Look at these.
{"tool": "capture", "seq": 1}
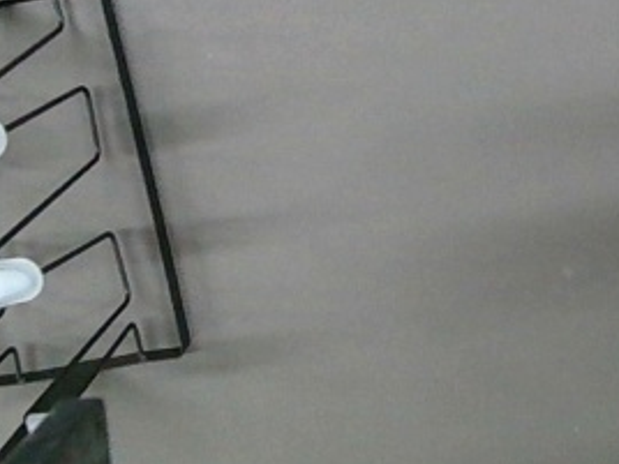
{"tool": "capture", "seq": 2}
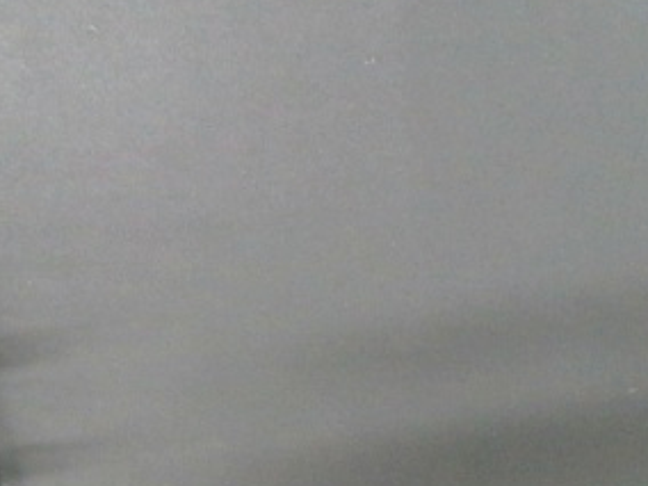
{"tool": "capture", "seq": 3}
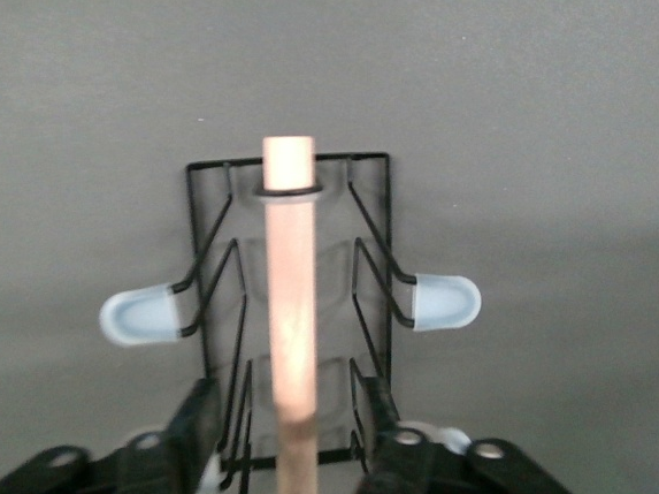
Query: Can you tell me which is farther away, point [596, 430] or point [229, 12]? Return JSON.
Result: {"value": "point [596, 430]"}
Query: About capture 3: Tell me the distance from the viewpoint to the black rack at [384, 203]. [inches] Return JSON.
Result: {"value_in": 12.1}
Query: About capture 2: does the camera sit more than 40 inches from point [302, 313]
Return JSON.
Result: {"value": false}
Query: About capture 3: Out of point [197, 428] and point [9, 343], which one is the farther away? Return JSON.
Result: {"value": "point [9, 343]"}
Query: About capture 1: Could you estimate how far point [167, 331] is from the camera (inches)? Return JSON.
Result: {"value_in": 22.4}
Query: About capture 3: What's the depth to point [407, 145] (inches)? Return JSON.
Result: {"value_in": 11.8}
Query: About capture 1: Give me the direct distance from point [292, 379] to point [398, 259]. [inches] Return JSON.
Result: {"value_in": 4.0}
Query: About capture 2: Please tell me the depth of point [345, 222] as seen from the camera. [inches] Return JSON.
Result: {"value_in": 19.6}
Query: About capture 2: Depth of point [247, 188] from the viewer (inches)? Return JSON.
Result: {"value_in": 19.3}
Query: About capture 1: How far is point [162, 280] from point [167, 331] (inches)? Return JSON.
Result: {"value_in": 1.3}
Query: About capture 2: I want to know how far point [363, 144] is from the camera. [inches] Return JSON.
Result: {"value_in": 19.4}
